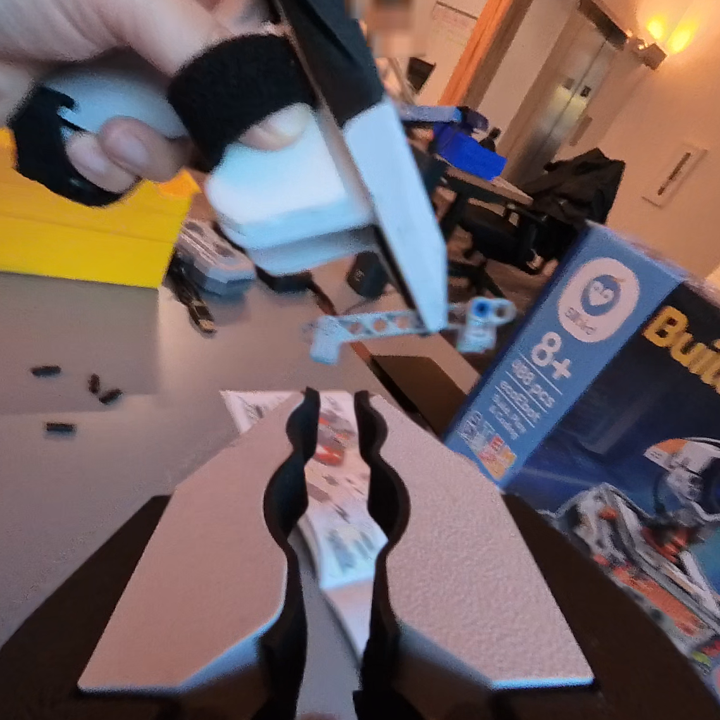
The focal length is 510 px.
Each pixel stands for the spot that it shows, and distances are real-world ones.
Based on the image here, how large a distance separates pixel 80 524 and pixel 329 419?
215 millimetres

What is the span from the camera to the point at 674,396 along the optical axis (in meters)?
0.26

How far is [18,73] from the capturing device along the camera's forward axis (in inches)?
6.46

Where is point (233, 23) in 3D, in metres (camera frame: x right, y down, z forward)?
(-0.039, -0.099, 0.173)

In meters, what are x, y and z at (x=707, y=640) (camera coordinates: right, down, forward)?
(0.167, 0.137, 0.232)

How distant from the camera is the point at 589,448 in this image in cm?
29.0

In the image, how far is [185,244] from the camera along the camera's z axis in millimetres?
517

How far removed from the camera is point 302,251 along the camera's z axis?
0.19 m

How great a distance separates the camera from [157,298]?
477 mm

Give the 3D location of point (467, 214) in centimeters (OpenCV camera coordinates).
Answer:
(59.0, -76.8, 305.0)

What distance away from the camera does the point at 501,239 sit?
300.2 cm

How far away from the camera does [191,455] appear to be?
331 mm

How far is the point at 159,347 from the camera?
417 millimetres
